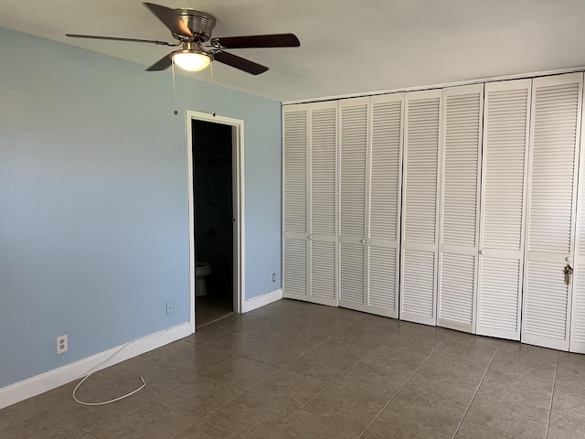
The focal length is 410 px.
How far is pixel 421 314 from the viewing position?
4188 millimetres

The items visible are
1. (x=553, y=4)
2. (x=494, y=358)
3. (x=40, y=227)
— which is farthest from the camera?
(x=494, y=358)

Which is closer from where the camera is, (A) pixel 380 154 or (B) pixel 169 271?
(B) pixel 169 271

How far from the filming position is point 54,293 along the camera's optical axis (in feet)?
9.21

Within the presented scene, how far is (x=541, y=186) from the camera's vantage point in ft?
11.6

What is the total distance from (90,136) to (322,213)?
2594 mm

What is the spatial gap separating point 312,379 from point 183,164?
7.00 ft

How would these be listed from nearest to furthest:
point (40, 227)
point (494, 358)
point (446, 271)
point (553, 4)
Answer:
point (553, 4)
point (40, 227)
point (494, 358)
point (446, 271)

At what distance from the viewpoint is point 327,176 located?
4688 mm

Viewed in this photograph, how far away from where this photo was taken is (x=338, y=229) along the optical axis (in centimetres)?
465

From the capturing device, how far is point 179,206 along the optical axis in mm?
3682

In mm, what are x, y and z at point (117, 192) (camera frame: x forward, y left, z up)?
(3168, 1359, 209)

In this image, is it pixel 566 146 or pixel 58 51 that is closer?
pixel 58 51

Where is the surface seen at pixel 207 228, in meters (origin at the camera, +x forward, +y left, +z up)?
(5.77, 1.21, -0.12)

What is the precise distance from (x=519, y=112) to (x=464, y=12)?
1.71 metres

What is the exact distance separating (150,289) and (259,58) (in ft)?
6.82

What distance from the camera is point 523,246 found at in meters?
3.64

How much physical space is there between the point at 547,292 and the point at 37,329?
4.02 metres

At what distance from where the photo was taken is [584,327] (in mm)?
3445

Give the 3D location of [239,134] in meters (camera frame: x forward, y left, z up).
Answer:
(4.38, 0.56, 0.91)

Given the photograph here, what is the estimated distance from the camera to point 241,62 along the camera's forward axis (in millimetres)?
2479

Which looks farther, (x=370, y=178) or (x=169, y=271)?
(x=370, y=178)

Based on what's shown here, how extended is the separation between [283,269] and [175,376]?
7.34ft
